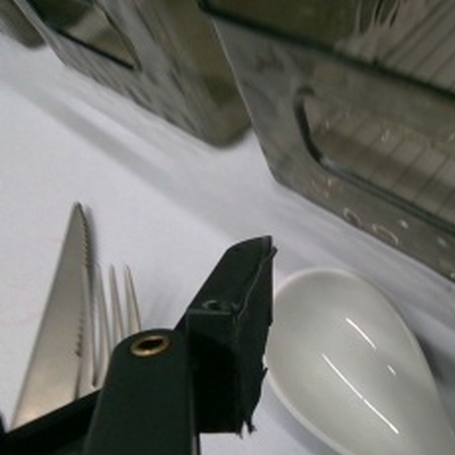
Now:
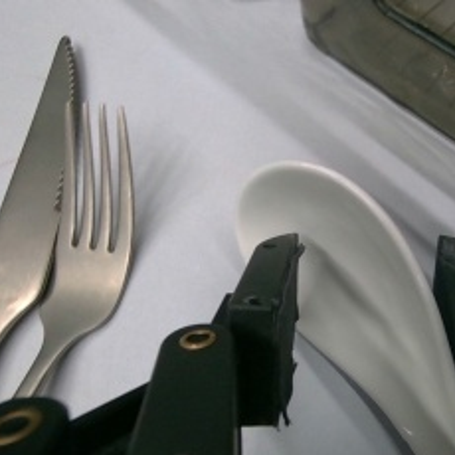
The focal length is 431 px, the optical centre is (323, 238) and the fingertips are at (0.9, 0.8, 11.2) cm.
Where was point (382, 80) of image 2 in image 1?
[337, 207]
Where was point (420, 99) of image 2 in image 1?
[370, 221]
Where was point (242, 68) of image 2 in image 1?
[223, 210]
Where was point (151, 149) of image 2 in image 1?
[153, 290]
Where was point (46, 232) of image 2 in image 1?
[69, 375]
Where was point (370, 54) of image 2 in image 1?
[323, 189]
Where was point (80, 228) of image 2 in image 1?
[98, 370]
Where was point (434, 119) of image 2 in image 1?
[384, 236]
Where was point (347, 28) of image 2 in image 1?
[300, 171]
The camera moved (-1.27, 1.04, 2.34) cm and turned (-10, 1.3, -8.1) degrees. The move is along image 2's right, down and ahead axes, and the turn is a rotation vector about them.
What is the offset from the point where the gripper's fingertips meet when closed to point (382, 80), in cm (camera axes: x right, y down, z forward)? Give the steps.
Match in image 1: (337, 207)
Lens distortion: small
Corrected for the turn = (337, 207) rotated by (10, -1.3, 8.1) degrees = (337, 132)
Parallax in y = 132 - 80 = 52 px
Pixels from centre = 132 - 238 = -106 px
Depth = (focal length * move down - pixels from centre * move ahead) / parallax = (431 * 1.04 - (-106) * 2.34) / 52 = (448.24 - (-248.04)) / 52 = 696.28 / 52 = 13.4 cm
Right of the camera = (x - centre x) * depth / focal length = (382 - 323) * 13.4 / 431 = 1.8 cm
Down from the camera = (y - centre y) * depth / focal length = (80 - 238) * 13.4 / 431 = -4.9 cm
From the fingertips = (right, down, depth) - fingertips = (1.8, -4.9, 13.4) - (0.9, 0.8, 11.2) = (0.9, -5.7, 2.2) cm
If I closed now, would that point be between the fingertips? no
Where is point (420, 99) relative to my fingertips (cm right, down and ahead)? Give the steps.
Match in image 1: (370, 221)
Lens distortion: small
Corrected for the turn = (370, 221) rotated by (10, -1.3, 8.1) degrees = (368, 151)
Parallax in x = 368 - 420 = -52 px
Pixels from centre = 368 - 323 = 45 px
Depth = (focal length * move right - pixels from centre * move ahead) / parallax = (431 * (-1.27) - 45 * 2.34) / (-52) = (-547.37 - 105.3) / (-52) = -652.67 / (-52) = 12.6 cm
Right of the camera = (x - centre x) * depth / focal length = (420 - 323) * 12.6 / 431 = 2.8 cm
Down from the camera = (y - centre y) * depth / focal length = (99 - 238) * 12.6 / 431 = -4.1 cm
From the fingertips = (right, down, depth) - fingertips = (2.8, -4.1, 12.6) - (0.9, 0.8, 11.2) = (1.9, -4.9, 1.4) cm
If I closed now, would that point be between the fingertips? no
